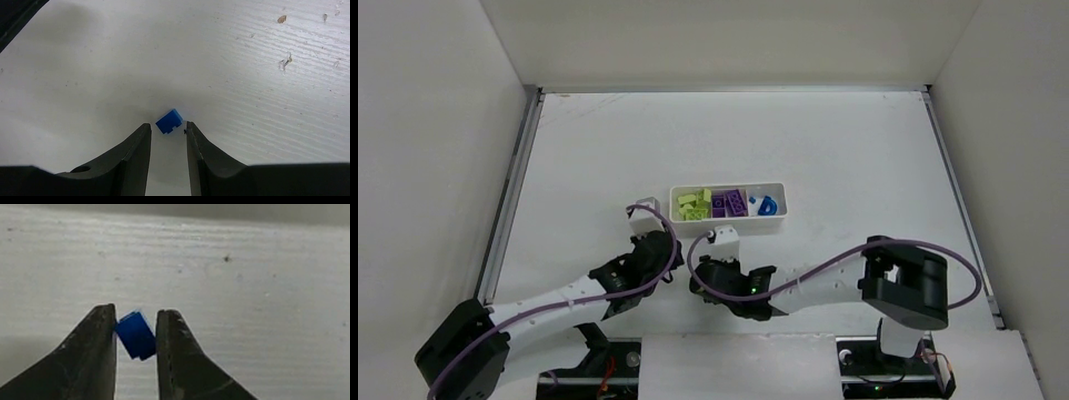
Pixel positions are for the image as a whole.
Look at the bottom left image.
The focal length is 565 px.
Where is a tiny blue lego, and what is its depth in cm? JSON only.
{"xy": [133, 334], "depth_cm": 14.9}
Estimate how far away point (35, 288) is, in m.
0.19
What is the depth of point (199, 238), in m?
0.21
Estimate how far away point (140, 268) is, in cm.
20.3
